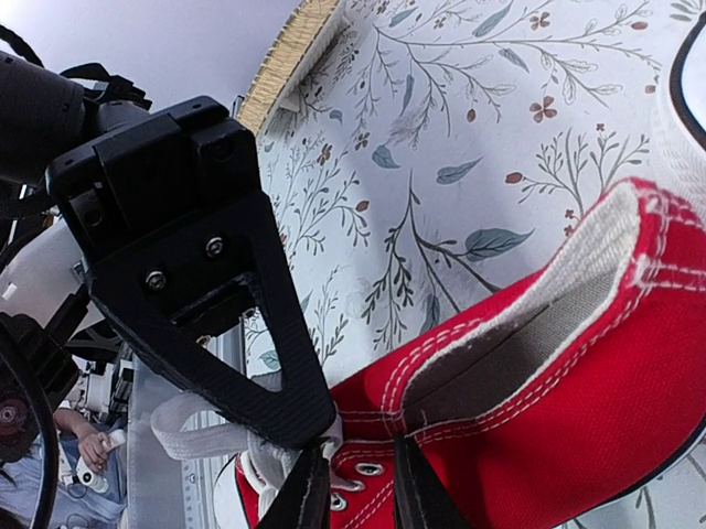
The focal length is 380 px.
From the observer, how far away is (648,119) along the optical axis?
0.341 feet

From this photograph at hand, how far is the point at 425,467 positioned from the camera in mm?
74

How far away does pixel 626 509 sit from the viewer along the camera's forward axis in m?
0.076

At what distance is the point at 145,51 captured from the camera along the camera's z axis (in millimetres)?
522

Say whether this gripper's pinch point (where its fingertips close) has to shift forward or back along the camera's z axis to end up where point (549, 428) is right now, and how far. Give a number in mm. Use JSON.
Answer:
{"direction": "back", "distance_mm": 24}

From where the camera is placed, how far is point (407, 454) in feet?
0.263

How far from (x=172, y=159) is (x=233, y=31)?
58.9 centimetres

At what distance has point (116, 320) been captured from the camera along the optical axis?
90 mm

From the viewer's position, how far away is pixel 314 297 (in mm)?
236

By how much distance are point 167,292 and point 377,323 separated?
0.358ft

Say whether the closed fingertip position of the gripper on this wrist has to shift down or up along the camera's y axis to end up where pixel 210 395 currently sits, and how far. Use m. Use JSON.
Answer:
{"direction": "up", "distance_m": 0.018}

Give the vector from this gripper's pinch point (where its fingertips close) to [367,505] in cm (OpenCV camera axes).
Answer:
(0.3, 3.1, 1.6)

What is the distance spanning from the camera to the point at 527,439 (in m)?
0.074

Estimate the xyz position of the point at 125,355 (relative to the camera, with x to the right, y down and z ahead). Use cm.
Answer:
(-56.1, 22.9, 78.4)

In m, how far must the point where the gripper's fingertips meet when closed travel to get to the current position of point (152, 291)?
0.076

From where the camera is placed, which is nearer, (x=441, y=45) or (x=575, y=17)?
(x=575, y=17)

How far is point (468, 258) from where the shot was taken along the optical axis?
0.510 ft

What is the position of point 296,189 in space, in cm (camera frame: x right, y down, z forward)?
(-4.8, -6.0, 30.6)

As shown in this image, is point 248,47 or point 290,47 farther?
point 248,47

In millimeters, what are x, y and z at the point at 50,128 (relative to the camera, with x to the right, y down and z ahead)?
(-133, -58, 119)

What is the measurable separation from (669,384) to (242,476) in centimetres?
17.6

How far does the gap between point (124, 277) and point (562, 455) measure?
12.3 cm

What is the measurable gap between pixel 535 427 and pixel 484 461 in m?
0.019

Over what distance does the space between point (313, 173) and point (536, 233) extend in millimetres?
196

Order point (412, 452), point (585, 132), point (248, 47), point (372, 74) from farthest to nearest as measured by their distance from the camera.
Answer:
1. point (248, 47)
2. point (372, 74)
3. point (585, 132)
4. point (412, 452)

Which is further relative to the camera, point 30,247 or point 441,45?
point 441,45

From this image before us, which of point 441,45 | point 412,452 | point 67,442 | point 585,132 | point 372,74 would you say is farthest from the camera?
point 67,442
